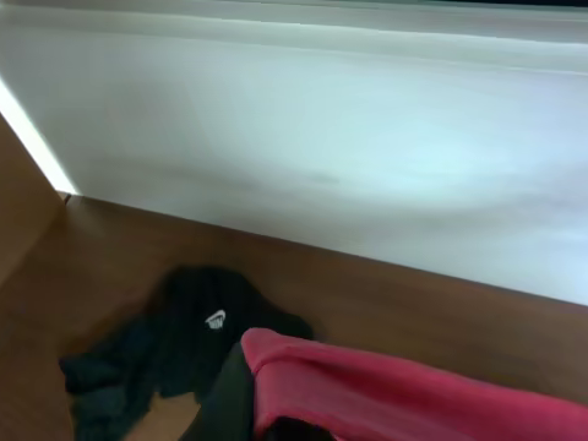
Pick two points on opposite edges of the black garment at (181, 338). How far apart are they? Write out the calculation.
Physical size ≈ 28.7 cm
Edges: (75, 399), (260, 294)
Size in the image = √((260 - 75)² + (399 - 294)²) = 213 px
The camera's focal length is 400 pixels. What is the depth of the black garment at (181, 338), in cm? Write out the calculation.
Depth = focal length · physical size / size in the image = 400 · 28.7 / 213 = 53.9 cm
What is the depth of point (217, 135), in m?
0.546
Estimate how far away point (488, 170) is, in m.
0.451
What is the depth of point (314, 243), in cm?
68.2
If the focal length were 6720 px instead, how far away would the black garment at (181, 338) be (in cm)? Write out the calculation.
Depth = focal length · physical size / size in the image = 6720 · 28.7 / 213 = 905.5 cm
